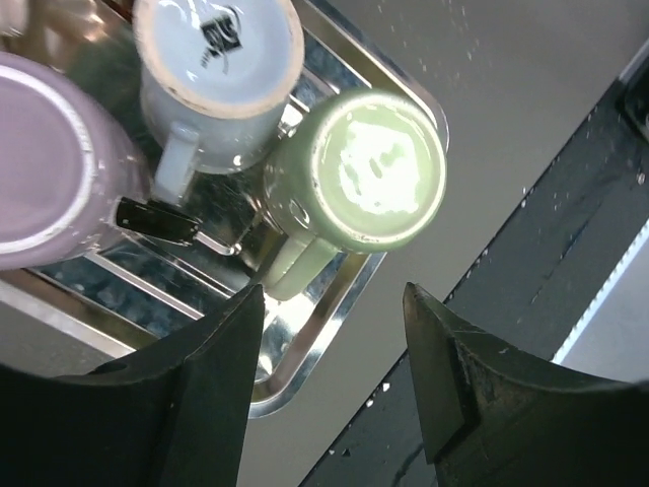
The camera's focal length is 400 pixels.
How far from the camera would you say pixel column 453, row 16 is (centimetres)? 29.7 centimetres.
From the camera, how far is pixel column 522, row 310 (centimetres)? 32.8 centimetres.
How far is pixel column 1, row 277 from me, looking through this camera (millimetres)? 214 millimetres.
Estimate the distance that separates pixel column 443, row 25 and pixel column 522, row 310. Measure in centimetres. 23.4 centimetres.
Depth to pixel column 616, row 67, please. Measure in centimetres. 34.9 centimetres.
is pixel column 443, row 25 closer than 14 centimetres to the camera Nope.
